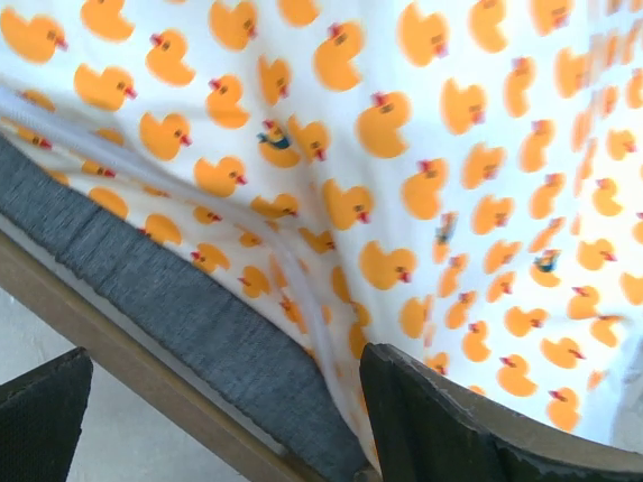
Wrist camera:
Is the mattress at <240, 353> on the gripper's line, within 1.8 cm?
No
